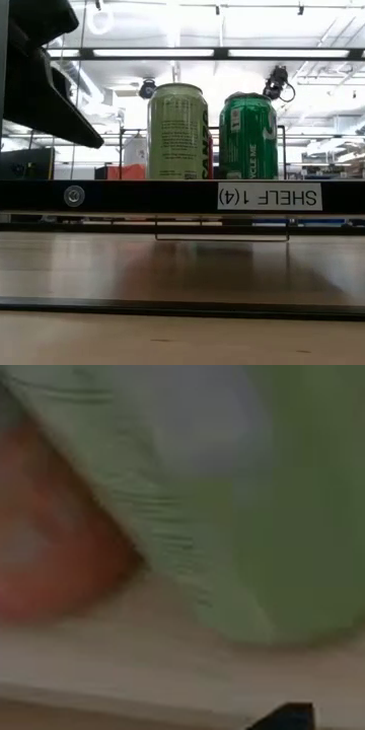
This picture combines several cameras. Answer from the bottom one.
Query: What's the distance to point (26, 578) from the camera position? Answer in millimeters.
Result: 202
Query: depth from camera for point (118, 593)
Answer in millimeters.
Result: 213
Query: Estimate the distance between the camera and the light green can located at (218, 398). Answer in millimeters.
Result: 130
